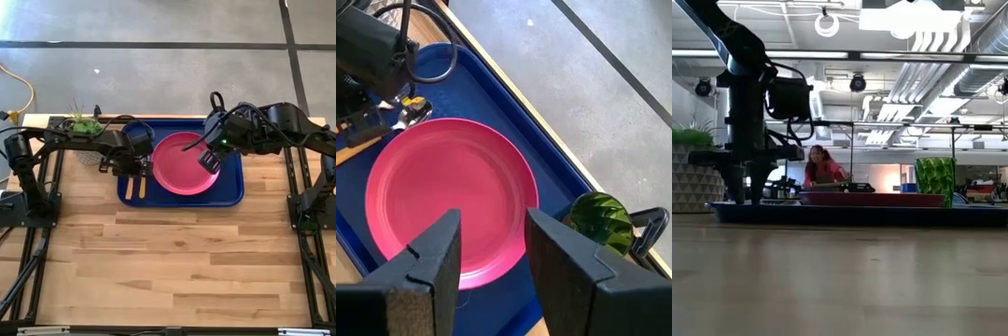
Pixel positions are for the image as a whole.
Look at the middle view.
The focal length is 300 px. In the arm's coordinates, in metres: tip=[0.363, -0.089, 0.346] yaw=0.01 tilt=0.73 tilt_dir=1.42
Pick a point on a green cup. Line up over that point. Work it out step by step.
Green cup: at (600, 222)
Where the gripper would land: (440, 267)
Error right in the image: about 0.223 m
Error up in the image: about 0.060 m
Image right, in the arm's axes = (cos(yaw), sin(yaw)) = (cos(0.01), sin(0.01)) = (1.000, 0.010)
Image up, in the arm's axes = (-sin(yaw), cos(yaw)) = (-0.010, 1.000)
Move = error right * image right + error up * image up = 0.223 * (1.000, 0.010) + 0.060 * (-0.010, 1.000) = (0.222, 0.062) m
Target = tip + move = (0.363, -0.089) + (0.222, 0.062) = (0.585, -0.027) m
Length of the move = sqrt(0.222^2 + 0.062^2) = 0.230 m
Lined up before the move (within 0.02 m)? 0.230 >= 0.02, so no
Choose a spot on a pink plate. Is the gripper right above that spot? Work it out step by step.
Pink plate: at (442, 201)
Where the gripper would land: (440, 267)
Error right in the image: about 0.000 m
Error up in the image: about 0.095 m
Image right, in the arm's axes = (cos(yaw), sin(yaw)) = (cos(0.01), sin(0.01)) = (1.000, 0.010)
Image up, in the arm's axes = (-sin(yaw), cos(yaw)) = (-0.010, 1.000)
Move = error right * image right + error up * image up = 0.000 * (1.000, 0.010) + 0.095 * (-0.010, 1.000) = (-0.001, 0.095) m
Target = tip + move = (0.363, -0.089) + (-0.001, 0.095) = (0.362, 0.006) m
Length of the move = sqrt((-0.001)^2 + 0.095^2) = 0.095 m
Lined up (within 0.02 m)? 0.095 >= 0.02, so no
